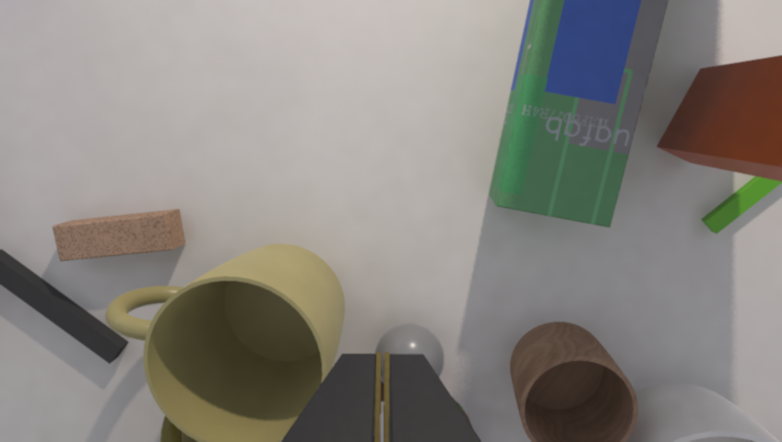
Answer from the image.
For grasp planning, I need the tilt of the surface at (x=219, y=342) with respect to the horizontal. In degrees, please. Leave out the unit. 85
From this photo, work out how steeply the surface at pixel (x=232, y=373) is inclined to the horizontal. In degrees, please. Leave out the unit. 86
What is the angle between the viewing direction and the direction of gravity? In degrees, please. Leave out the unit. 11
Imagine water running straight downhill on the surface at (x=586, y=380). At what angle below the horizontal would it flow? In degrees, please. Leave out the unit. 0
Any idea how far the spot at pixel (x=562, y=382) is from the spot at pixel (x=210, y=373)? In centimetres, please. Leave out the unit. 20.2
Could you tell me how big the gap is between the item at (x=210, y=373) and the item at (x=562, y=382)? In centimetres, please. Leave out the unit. 9.7
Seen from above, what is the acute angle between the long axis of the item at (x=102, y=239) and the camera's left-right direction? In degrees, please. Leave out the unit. 7
